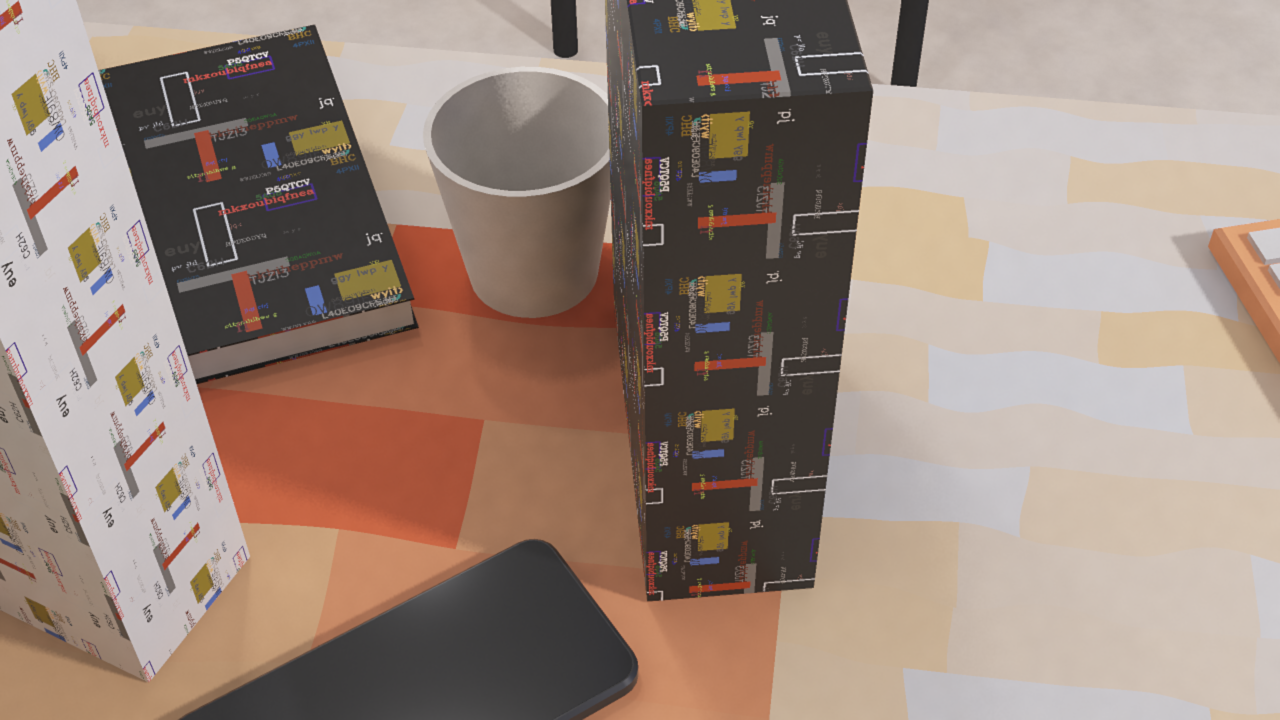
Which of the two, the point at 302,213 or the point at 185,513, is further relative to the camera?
the point at 302,213

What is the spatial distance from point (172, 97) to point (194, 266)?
0.359ft

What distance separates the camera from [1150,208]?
0.712m

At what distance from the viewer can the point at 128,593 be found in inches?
20.89

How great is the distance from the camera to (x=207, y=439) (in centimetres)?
54.2

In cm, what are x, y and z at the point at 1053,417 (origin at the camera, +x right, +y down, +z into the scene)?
(15.7, 2.2, 63.5)

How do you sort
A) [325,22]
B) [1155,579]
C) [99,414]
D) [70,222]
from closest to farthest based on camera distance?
[70,222] → [99,414] → [1155,579] → [325,22]

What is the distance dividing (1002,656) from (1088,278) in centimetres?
18.9

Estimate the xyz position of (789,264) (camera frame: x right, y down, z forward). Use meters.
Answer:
(0.041, -0.026, 0.463)

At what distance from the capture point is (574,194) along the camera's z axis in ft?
2.023

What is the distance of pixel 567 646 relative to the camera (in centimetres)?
56.0

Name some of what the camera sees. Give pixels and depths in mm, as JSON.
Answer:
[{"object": "box", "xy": [732, 276], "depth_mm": 465}, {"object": "cup", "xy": [524, 151], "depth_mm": 679}]

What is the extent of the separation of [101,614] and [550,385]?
0.191 m

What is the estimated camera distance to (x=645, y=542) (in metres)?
0.560

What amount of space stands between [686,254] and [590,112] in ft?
0.696

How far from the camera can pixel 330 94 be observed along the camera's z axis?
740mm

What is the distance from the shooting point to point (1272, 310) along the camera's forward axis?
0.653 meters

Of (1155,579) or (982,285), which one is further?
(982,285)
